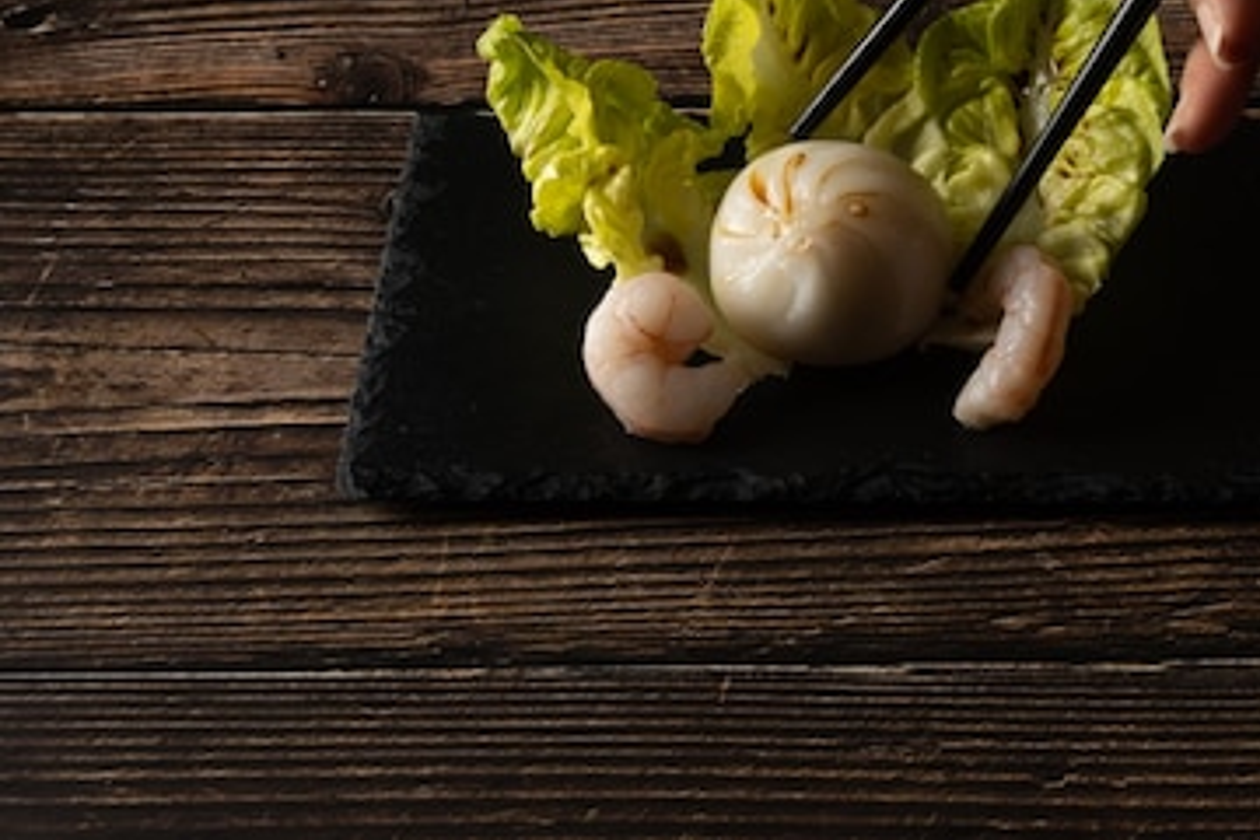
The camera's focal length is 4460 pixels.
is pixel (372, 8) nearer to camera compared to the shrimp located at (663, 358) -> no
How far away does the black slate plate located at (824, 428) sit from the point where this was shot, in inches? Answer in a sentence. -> The camera is separated from the black slate plate located at (824, 428) by 39.0 inches.
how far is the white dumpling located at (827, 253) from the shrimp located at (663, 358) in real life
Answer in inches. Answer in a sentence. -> distance from the shrimp located at (663, 358) to the white dumpling located at (827, 253) is roughly 1.7 inches
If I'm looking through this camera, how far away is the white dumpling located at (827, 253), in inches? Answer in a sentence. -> From the lens, the white dumpling located at (827, 253) is about 38.4 inches away.
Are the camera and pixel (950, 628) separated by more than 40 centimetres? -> yes
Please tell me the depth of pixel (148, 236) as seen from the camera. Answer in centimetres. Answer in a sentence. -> The camera sees pixel (148, 236) at a depth of 105.3 centimetres.
